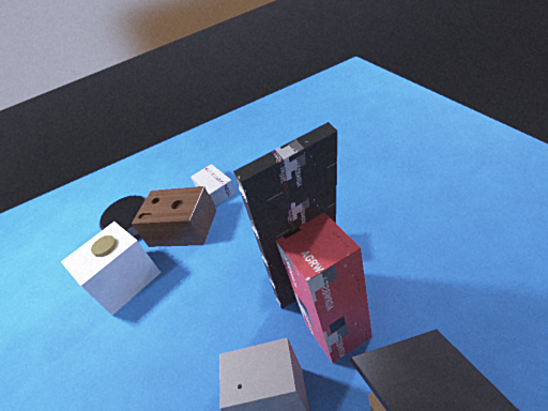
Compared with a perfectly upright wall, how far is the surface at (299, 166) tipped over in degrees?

13°

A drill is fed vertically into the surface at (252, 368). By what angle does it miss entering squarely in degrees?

0°

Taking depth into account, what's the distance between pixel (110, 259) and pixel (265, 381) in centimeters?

26.3 cm

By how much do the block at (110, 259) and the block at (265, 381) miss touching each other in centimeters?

20.8 cm

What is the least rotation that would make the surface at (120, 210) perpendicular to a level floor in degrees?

90°

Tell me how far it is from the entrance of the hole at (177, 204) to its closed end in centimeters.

0.8 cm

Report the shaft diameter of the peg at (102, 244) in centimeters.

3.3 cm

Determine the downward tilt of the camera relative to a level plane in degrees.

42°

